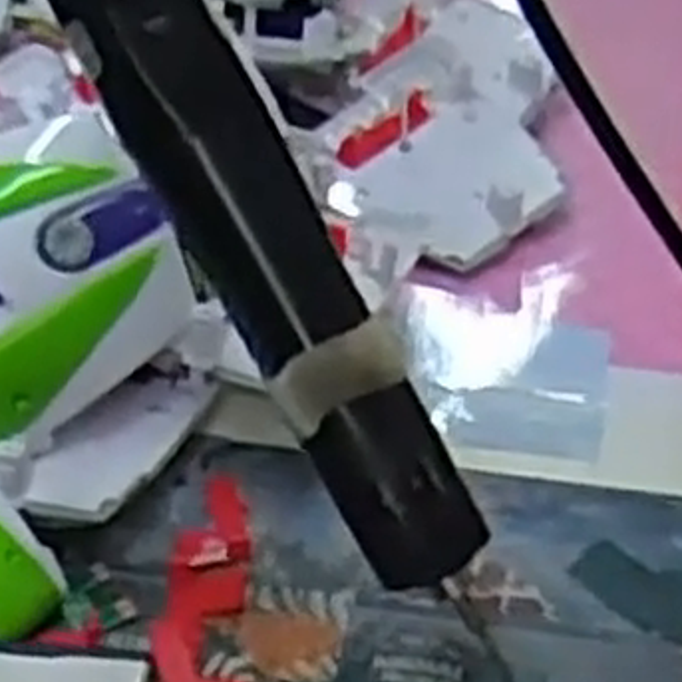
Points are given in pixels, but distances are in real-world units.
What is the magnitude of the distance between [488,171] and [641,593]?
0.672 feet

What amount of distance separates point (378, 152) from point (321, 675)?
0.851 ft

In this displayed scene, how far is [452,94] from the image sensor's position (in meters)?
0.621

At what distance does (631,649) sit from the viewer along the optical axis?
42.4cm

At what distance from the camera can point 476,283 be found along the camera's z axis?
0.572m

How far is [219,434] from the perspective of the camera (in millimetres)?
498

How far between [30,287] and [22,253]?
0.035ft

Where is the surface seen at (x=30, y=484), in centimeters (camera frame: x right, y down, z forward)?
(-9.5, 4.4, 44.5)

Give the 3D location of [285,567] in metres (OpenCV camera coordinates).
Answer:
(-0.017, 0.070, 0.450)

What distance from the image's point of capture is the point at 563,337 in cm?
53.2

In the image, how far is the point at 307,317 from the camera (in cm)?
39.2

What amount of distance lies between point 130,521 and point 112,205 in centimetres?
10.0

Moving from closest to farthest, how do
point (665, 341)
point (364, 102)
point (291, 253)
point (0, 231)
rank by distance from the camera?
point (291, 253)
point (0, 231)
point (665, 341)
point (364, 102)

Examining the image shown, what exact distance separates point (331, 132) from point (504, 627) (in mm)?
257

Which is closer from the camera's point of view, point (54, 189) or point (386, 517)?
point (386, 517)

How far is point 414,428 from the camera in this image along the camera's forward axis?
0.397 meters

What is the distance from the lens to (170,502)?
47.0 centimetres

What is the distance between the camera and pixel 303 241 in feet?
1.295

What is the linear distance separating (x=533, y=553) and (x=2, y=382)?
6.70 inches

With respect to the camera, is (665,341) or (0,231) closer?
(0,231)

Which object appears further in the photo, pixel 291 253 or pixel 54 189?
pixel 54 189

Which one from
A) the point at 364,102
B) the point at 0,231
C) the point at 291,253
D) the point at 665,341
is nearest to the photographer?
the point at 291,253

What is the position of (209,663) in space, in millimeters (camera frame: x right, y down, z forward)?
(-38, 92, 418)
